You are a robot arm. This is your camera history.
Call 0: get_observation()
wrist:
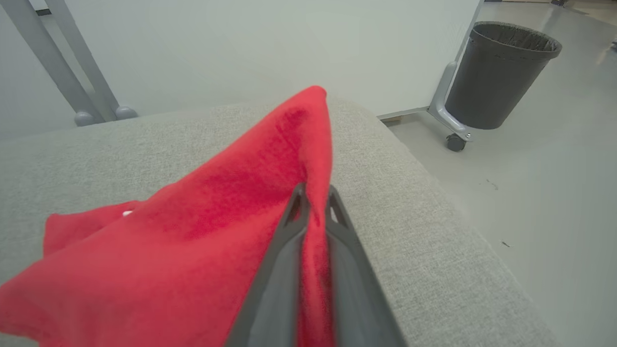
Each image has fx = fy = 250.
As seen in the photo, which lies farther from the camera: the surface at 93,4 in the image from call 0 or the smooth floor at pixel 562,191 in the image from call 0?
smooth floor at pixel 562,191 in the image from call 0

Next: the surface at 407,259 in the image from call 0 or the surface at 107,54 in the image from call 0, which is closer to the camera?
surface at 407,259 in the image from call 0

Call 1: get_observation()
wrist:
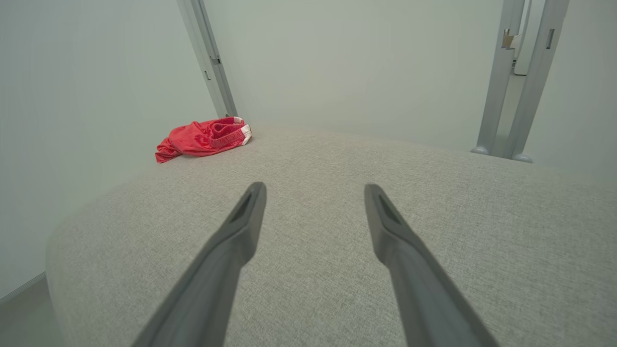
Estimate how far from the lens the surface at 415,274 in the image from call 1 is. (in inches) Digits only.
2.8

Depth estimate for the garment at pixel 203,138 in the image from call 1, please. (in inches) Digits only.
19.7

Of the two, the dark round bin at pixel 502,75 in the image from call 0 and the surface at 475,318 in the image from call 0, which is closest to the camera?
surface at 475,318 in the image from call 0

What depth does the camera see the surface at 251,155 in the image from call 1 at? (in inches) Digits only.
18.0

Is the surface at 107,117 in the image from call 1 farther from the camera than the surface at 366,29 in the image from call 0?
yes

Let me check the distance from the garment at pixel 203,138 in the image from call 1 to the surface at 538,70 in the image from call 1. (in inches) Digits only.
26.9

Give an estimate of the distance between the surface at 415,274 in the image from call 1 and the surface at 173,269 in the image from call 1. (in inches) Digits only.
10.8

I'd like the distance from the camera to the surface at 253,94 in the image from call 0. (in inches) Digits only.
24.9

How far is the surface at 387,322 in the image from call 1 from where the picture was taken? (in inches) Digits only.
7.1

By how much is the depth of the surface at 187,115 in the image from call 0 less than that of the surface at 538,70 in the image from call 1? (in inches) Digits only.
6.2

